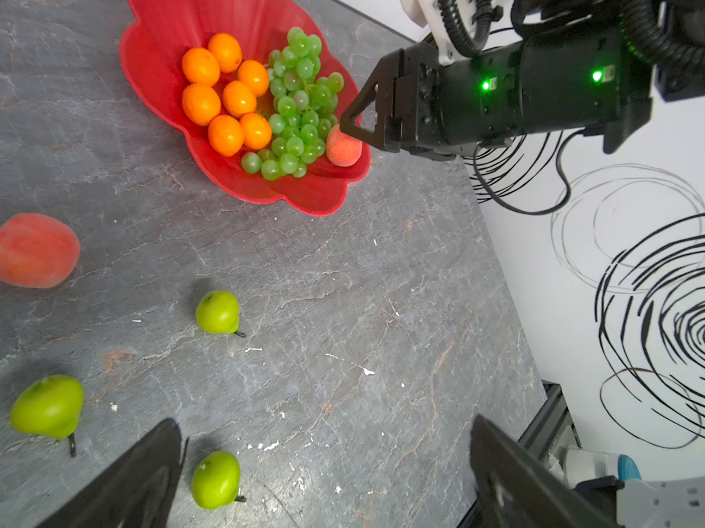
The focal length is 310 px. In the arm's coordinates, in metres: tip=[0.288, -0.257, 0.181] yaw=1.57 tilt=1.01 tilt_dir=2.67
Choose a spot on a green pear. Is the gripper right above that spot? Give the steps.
Green pear: at (47, 407)
Spot straight below the gripper: (179, 411)
Error right in the image ≈ -0.074 m
Error up in the image ≈ 0.005 m
Image right, in the arm's axes = (cos(yaw), sin(yaw)) = (cos(1.57), sin(1.57)) = (0.001, 1.000)
Image up, in the arm's axes = (-sin(yaw), cos(yaw)) = (-1.000, 0.001)
Move = error right × image right + error up × image up = -0.074 × (0.001, 1.000) + 0.005 × (-1.000, 0.001) = (-0.005, -0.074) m
New position = tip + move = (0.288, -0.257) + (-0.005, -0.074) = (0.283, -0.331) m
Distance to move = √((-0.005)² + (-0.074)²) = 0.074 m
Lined up (within 0.02 m)? 0.074 ≥ 0.02, so no
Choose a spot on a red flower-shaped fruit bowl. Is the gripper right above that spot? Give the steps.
Red flower-shaped fruit bowl: at (186, 5)
Spot straight below the gripper: (179, 411)
Error right in the image ≈ -0.056 m (measured parallel to the ground, though from here the point appears right of the landing spot)
Error up in the image ≈ 0.323 m
Image right, in the arm's axes = (cos(yaw), sin(yaw)) = (cos(1.57), sin(1.57)) = (0.001, 1.000)
Image up, in the arm's axes = (-sin(yaw), cos(yaw)) = (-1.000, 0.001)
Move = error right × image right + error up × image up = -0.056 × (0.001, 1.000) + 0.323 × (-1.000, 0.001) = (-0.323, -0.056) m
New position = tip + move = (0.288, -0.257) + (-0.323, -0.056) = (-0.035, -0.313) m
Distance to move = √((-0.323)² + (-0.056)²) = 0.328 m
Lined up (within 0.02 m)? 0.328 ≥ 0.02, so no
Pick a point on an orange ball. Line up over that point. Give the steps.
Orange ball: at (226, 131)
Spot straight below the gripper: (179, 411)
Error right in the image ≈ -0.005 m (measured parallel to the ground, though from here the point appears right of the landing spot)
Error up in the image ≈ 0.211 m
Image right, in the arm's axes = (cos(yaw), sin(yaw)) = (cos(1.57), sin(1.57)) = (0.001, 1.000)
Image up, in the arm's axes = (-sin(yaw), cos(yaw)) = (-1.000, 0.001)
Move = error right × image right + error up × image up = -0.005 × (0.001, 1.000) + 0.211 × (-1.000, 0.001) = (-0.211, -0.005) m
New position = tip + move = (0.288, -0.257) + (-0.211, -0.005) = (0.077, -0.262) m
Distance to move = √((-0.211)² + (-0.005)²) = 0.211 m
Lined up before the move (within 0.02 m)? 0.211 ≥ 0.02, so no
